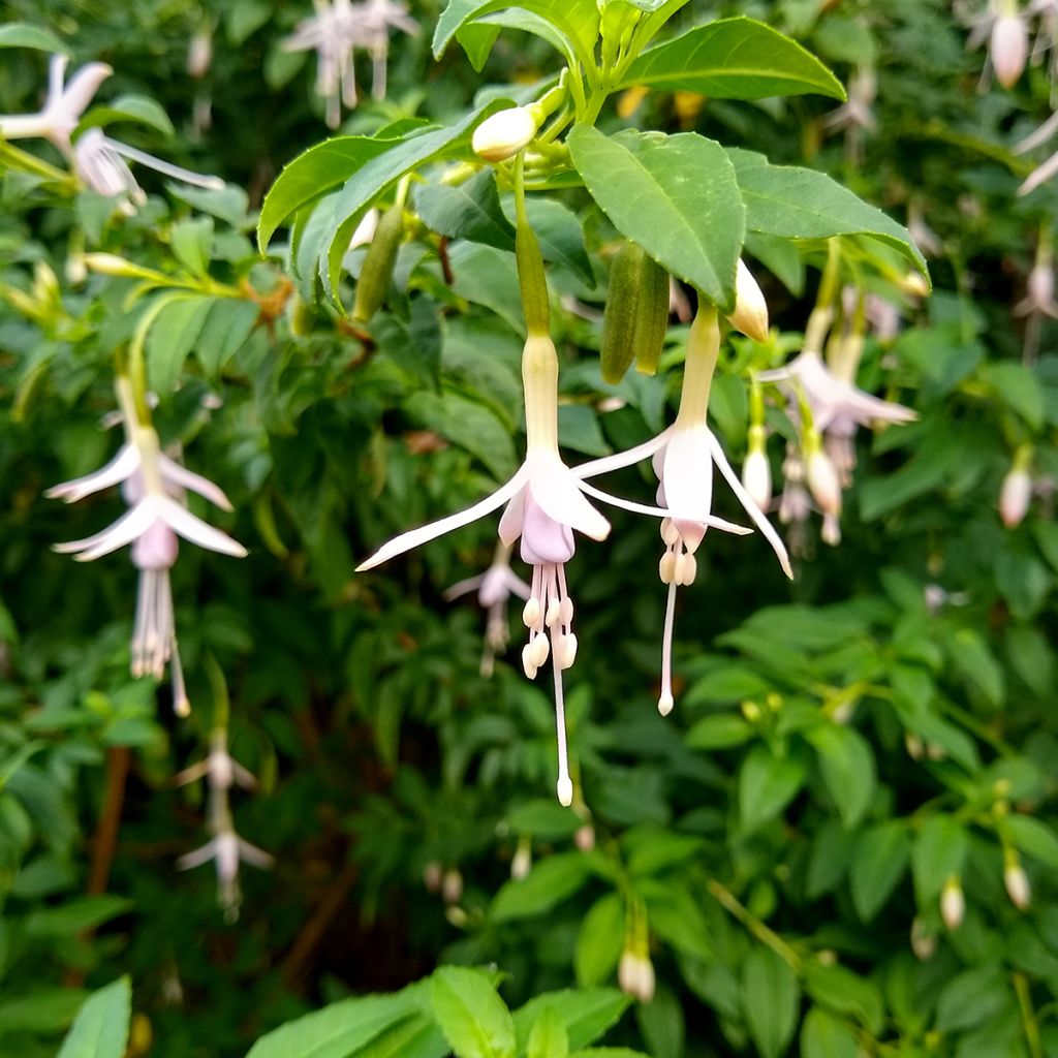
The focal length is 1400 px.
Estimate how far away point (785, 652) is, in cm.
30.8
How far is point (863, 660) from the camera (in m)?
0.300
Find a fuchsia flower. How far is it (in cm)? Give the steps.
Position in the image: (149, 536)
Edge pixels: (124, 378), (181, 714)
Size in the image = √((181 - 124)² + (714 - 378)²) = 341 px
Real size ≈ 5.7 cm
Depth = focal length × real size / size in the image = 1400 × 5.7 / 341 = 23.4 cm
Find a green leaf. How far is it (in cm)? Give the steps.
Position in the image: (734, 64)
Edge pixels: (635, 60), (839, 82)
Size in the image = √((839 - 635)² + (82 - 60)²) = 205 px
Real size ≈ 2.2 cm
Depth = focal length × real size / size in the image = 1400 × 2.2 / 205 = 15.0 cm
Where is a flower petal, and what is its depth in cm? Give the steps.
Position in the image: (445, 524)
Edge pixels: (356, 570), (528, 479)
Size in the image = √((528 - 356)² + (570 - 479)²) = 195 px
Real size ≈ 2.1 cm
Depth = focal length × real size / size in the image = 1400 × 2.1 / 195 = 15.1 cm
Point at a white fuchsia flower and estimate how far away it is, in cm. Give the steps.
Position in the image: (537, 530)
Edge pixels: (531, 334), (563, 803)
Size in the image = √((563 - 531)² + (803 - 334)²) = 470 px
Real size ≈ 5.2 cm
Depth = focal length × real size / size in the image = 1400 × 5.2 / 470 = 15.5 cm
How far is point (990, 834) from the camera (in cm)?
30.9
